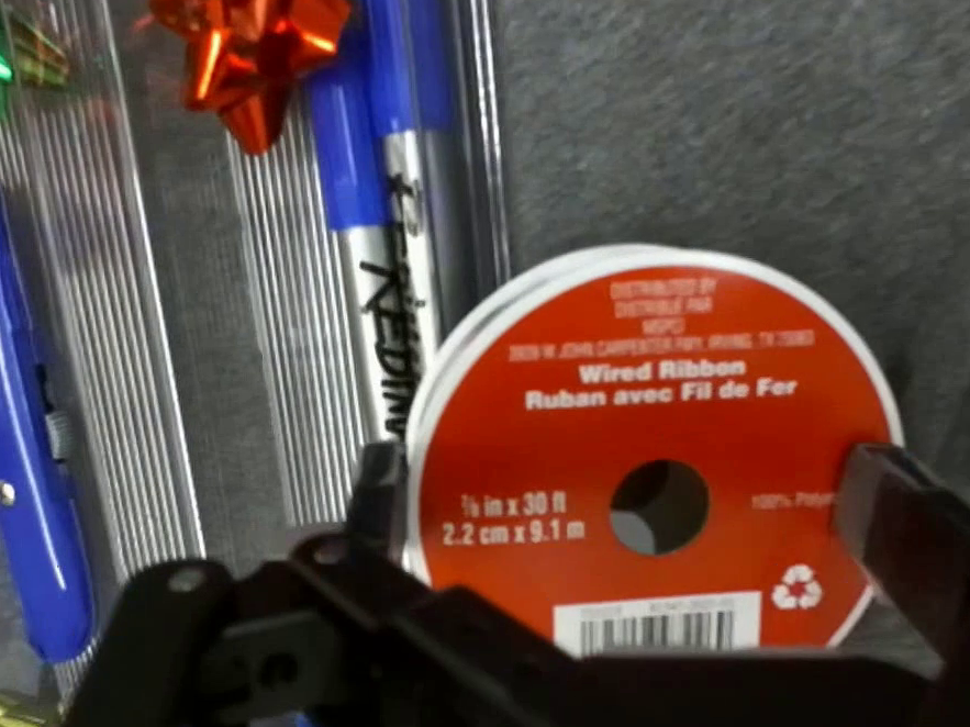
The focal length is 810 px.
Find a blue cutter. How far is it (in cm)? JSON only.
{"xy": [11, 426], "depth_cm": 22.2}
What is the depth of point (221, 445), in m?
0.234
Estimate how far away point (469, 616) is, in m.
0.094
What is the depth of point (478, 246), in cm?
19.6
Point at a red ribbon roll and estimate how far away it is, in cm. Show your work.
Location: (544, 446)
Edges: (408, 443), (844, 454)
Span in the image = sqrt((844 - 408)^2 + (454 - 443)^2) = 436 px
Actual span ≈ 8.5 cm
Depth = focal length * actual span / span in the image = 810 * 8.5 / 436 = 15.8 cm
